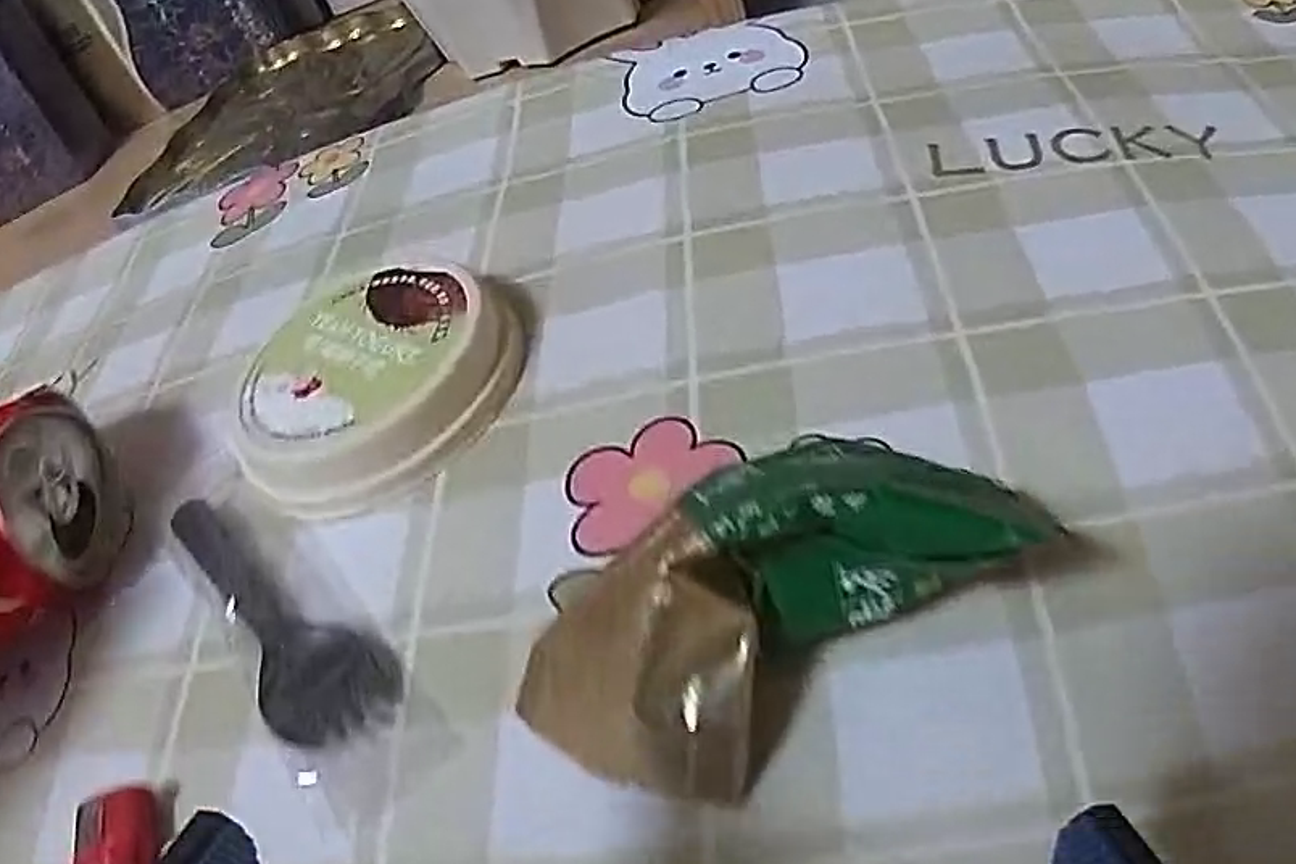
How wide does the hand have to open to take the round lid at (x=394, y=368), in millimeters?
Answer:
Just about 81 millimeters.
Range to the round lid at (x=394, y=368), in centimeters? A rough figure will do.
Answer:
The round lid at (x=394, y=368) sits about 25 centimeters away.
